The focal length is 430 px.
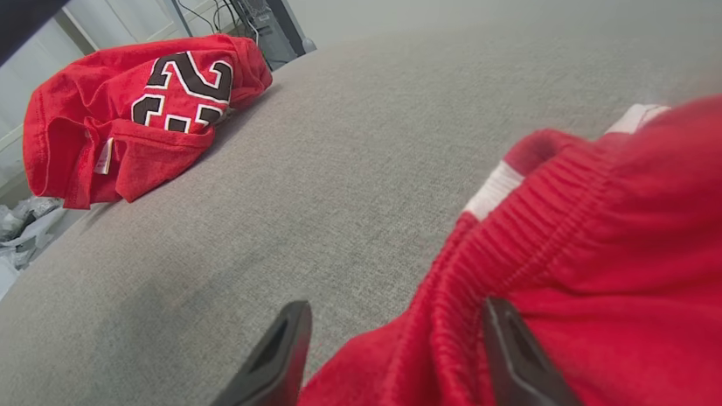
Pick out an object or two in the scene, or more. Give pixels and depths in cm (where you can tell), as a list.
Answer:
- numbered garment (139, 108): 37.3 cm
- elastic waistband (461, 275)

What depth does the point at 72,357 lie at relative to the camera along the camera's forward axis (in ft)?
0.792

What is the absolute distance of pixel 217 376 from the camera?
16.9cm

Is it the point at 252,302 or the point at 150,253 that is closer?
the point at 252,302

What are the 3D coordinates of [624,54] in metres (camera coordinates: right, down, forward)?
(0.135, -0.076, 0.225)

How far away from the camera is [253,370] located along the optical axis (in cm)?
8.1

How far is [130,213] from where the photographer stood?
1.192 feet

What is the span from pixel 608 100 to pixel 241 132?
0.284 metres

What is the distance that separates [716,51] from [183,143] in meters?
0.345

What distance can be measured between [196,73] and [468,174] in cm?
28.1

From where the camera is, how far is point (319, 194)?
23.7 cm

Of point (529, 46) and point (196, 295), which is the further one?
point (529, 46)

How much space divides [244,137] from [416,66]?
0.148 m

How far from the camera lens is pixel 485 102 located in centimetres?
23.9

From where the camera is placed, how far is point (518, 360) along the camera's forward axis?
0.254 ft

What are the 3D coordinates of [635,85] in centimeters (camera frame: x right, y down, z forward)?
(12.3, -5.3, 19.5)

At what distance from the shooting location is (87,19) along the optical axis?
242.3 cm

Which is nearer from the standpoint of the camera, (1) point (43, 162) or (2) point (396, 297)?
(2) point (396, 297)
